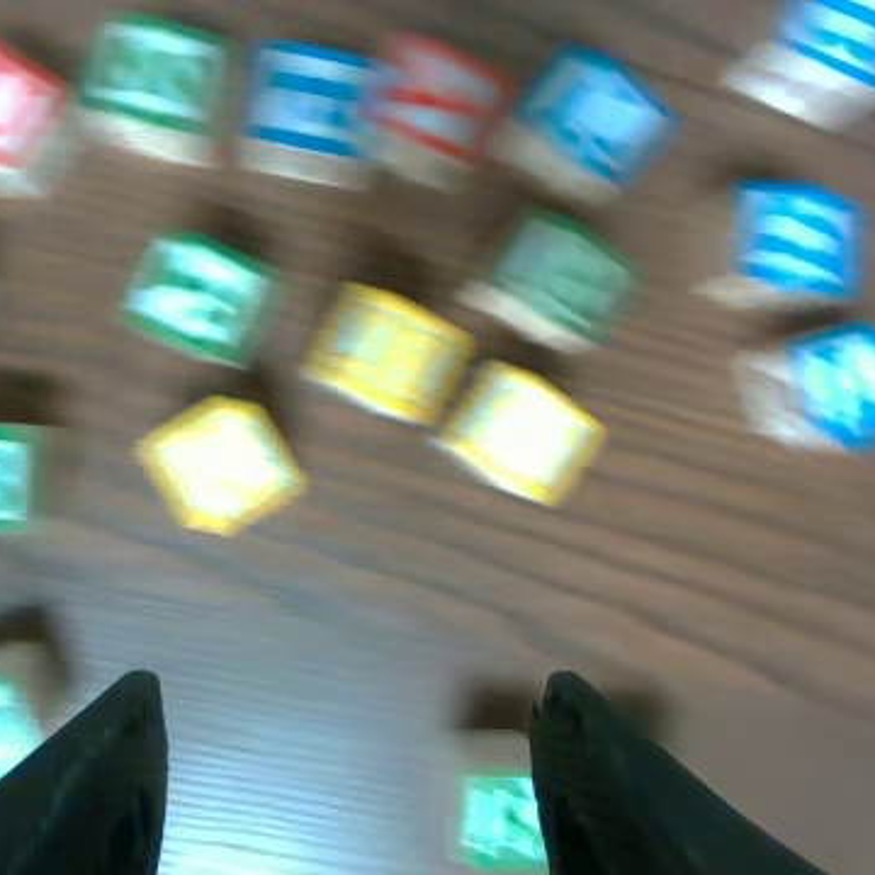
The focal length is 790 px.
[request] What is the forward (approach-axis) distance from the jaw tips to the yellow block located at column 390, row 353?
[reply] The remaining forward travel before the fingers are even with the yellow block located at column 390, row 353 is 14.8 cm.
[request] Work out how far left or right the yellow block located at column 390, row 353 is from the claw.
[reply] The sideways correction needed to align the end effector with the yellow block located at column 390, row 353 is 1.4 cm to the right.
